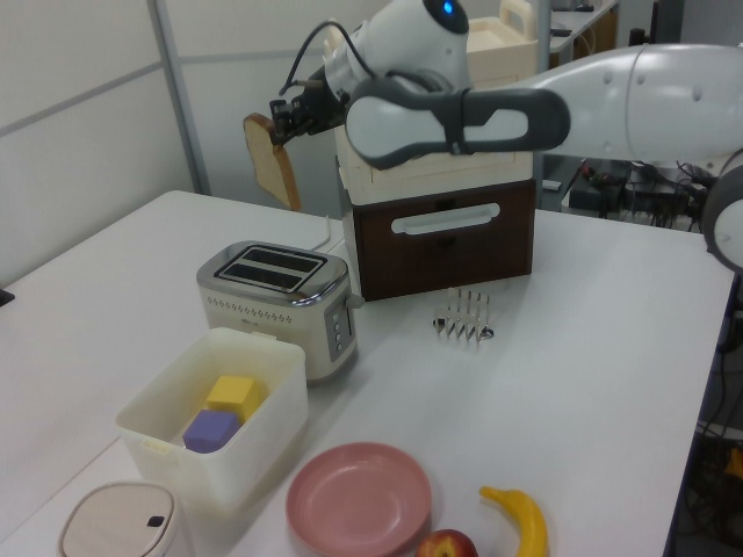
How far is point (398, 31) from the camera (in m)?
0.802
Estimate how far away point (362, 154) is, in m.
0.794
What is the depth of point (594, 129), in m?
0.674
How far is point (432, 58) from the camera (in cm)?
81.3
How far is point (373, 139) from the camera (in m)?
0.768
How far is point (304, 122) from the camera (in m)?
0.979
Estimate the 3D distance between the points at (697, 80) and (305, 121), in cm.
52.1
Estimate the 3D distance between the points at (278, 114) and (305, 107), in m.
0.039
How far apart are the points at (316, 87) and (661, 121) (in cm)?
45.3
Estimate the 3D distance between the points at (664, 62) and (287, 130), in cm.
53.7
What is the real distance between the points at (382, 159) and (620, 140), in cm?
25.1
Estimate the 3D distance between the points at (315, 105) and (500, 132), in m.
0.323
